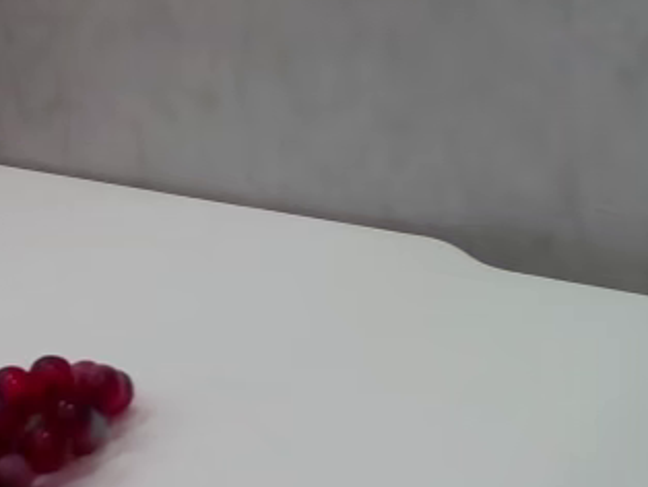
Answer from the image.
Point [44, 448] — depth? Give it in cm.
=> 48.4 cm.
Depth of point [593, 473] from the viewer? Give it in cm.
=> 46.7 cm.
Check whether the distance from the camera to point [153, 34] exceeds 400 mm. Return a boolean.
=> True
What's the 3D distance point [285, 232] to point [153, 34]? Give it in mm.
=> 149 mm.
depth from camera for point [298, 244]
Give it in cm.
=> 72.8 cm.
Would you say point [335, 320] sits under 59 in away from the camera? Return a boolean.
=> True
